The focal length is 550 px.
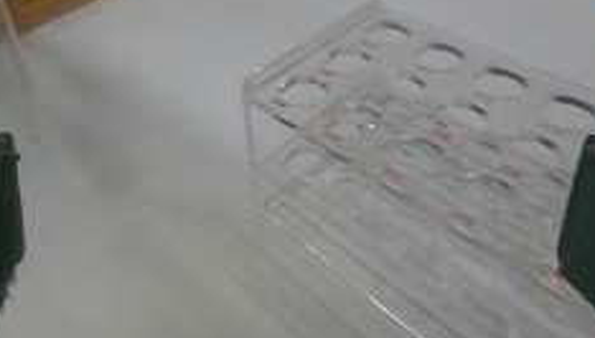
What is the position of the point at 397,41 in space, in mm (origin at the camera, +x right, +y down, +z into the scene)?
(39, -51, 222)

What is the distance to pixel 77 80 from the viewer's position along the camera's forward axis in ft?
1.072

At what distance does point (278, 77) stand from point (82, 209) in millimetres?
121

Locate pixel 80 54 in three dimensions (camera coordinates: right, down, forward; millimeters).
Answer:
(-143, -75, 346)

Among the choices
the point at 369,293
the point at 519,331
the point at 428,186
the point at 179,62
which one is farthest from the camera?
the point at 179,62

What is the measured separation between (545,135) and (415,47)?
0.193 ft

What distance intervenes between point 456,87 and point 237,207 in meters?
0.110

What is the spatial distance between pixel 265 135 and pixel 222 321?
0.105 meters

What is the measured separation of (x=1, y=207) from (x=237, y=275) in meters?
0.161

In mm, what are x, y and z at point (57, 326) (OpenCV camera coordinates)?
(-95, 62, 214)

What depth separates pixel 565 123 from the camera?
18.6 cm

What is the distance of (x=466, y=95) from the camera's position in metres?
0.194

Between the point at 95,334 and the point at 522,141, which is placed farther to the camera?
the point at 95,334

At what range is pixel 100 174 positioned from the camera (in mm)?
271

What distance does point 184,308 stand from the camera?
220 millimetres

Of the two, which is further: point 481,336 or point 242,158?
point 242,158

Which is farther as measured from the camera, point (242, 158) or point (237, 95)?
point (237, 95)

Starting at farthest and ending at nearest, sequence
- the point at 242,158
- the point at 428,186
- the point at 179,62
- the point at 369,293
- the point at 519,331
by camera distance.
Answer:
1. the point at 179,62
2. the point at 242,158
3. the point at 369,293
4. the point at 519,331
5. the point at 428,186

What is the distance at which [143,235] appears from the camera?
0.803 feet

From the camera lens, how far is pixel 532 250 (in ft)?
0.501

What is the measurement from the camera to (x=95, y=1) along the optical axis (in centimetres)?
39.5

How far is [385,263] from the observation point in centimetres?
23.0

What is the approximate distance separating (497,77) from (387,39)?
0.044 metres
